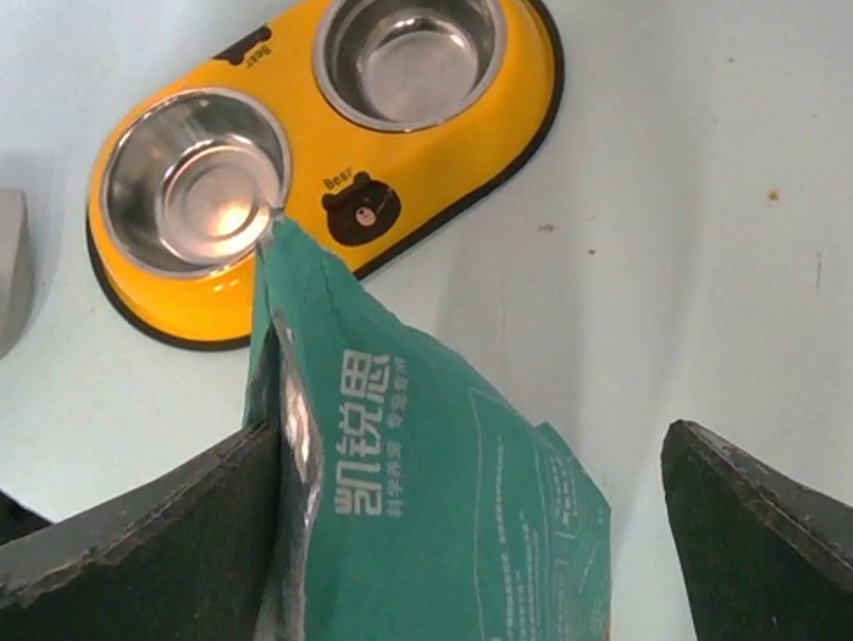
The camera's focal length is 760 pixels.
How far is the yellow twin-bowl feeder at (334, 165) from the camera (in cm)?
54.6
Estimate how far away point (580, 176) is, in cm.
52.6
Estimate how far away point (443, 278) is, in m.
0.523
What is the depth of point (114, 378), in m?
0.539
